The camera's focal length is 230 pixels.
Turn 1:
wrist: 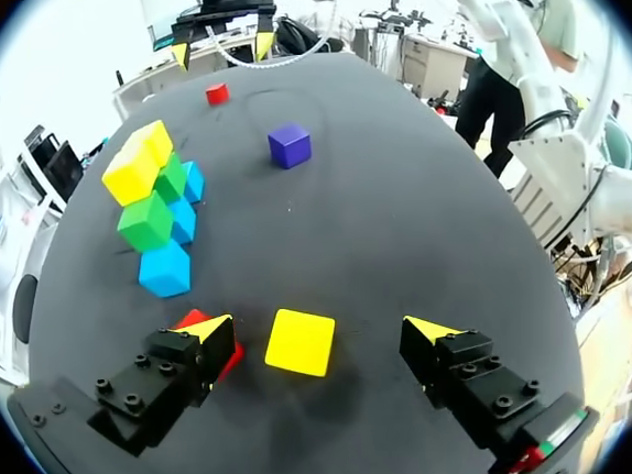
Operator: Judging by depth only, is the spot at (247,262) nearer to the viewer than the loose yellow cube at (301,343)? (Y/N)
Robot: N
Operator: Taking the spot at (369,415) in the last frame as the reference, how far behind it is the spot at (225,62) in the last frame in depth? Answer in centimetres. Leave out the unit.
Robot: 206.3
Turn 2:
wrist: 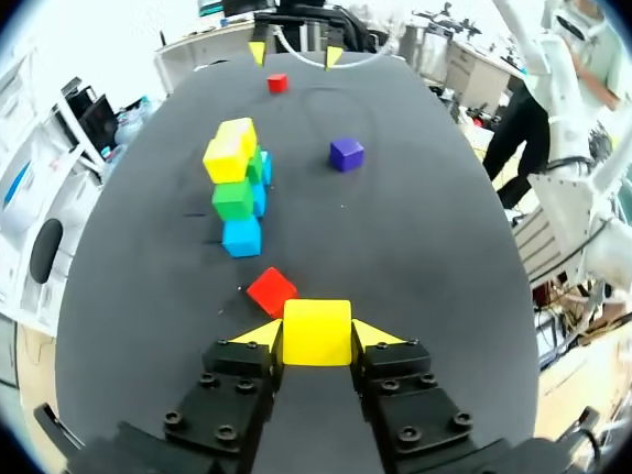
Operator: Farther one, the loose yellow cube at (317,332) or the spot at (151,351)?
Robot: spot at (151,351)
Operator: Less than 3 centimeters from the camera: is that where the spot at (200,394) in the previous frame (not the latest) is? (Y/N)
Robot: N
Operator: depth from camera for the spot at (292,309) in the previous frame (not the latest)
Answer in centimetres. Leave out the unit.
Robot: 14.7
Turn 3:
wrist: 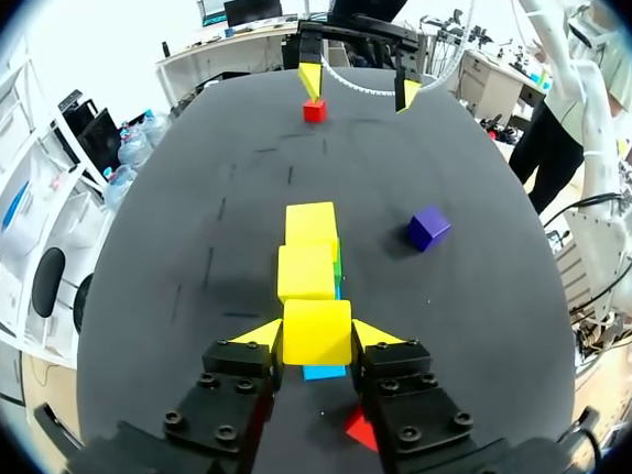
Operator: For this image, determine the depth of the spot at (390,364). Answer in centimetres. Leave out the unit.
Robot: 6.7
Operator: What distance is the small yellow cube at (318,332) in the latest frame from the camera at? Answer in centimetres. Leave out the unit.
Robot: 9.5
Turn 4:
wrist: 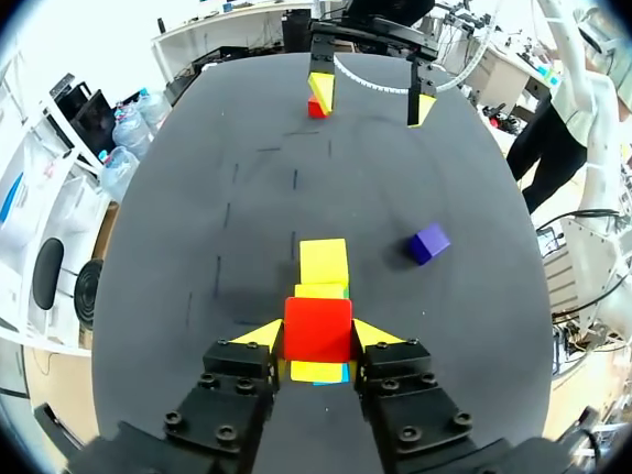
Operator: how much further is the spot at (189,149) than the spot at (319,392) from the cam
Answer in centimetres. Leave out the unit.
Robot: 14.0
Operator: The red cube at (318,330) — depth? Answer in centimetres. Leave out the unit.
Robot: 9.8
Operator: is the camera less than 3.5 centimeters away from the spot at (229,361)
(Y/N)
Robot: N
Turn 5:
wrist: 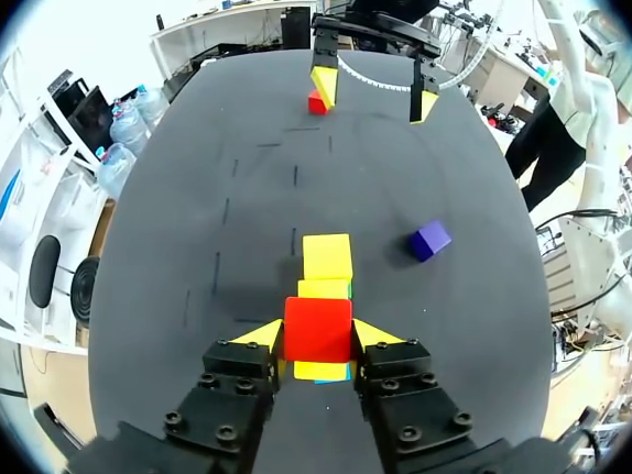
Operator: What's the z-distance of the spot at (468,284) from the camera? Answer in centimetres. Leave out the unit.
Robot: 22.8
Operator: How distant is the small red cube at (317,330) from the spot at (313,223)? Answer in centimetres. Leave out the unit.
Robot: 17.1
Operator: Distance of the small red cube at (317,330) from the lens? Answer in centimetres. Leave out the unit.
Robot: 9.9
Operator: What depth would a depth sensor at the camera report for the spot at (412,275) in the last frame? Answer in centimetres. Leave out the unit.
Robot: 23.4
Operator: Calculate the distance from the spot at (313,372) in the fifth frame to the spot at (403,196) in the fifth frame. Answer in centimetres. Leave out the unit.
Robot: 23.2
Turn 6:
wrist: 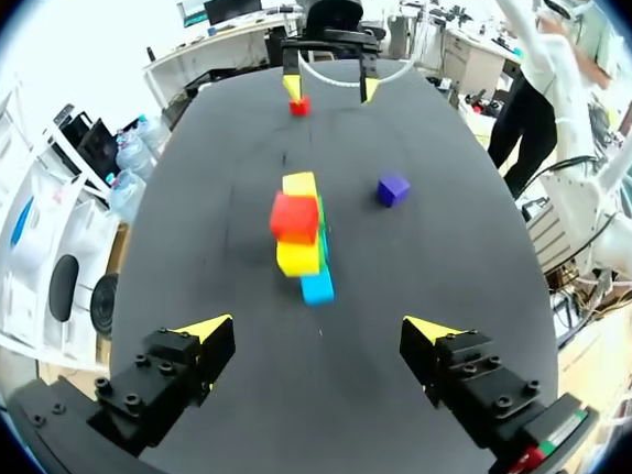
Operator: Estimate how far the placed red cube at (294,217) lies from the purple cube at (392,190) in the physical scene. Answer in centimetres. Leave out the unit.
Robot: 16.3
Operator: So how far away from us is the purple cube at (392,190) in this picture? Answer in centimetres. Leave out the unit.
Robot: 27.8
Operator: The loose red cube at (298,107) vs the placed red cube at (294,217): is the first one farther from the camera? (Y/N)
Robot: Y
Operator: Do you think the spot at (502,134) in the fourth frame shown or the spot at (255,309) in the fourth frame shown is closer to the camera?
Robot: spot at (255,309) in the fourth frame shown
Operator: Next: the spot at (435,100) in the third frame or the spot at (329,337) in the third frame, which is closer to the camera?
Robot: spot at (329,337) in the third frame
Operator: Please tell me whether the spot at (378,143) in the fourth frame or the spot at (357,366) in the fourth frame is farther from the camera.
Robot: spot at (378,143) in the fourth frame
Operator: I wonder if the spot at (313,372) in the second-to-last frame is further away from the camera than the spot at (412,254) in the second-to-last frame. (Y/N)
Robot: N
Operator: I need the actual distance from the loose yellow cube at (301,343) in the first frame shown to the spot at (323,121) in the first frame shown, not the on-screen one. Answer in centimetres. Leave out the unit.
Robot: 26.8
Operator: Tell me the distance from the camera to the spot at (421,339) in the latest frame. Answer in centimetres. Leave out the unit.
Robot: 7.8
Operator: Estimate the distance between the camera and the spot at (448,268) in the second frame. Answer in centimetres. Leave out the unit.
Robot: 21.8
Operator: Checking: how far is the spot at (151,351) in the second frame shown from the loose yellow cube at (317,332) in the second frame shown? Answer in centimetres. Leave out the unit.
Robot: 21.0
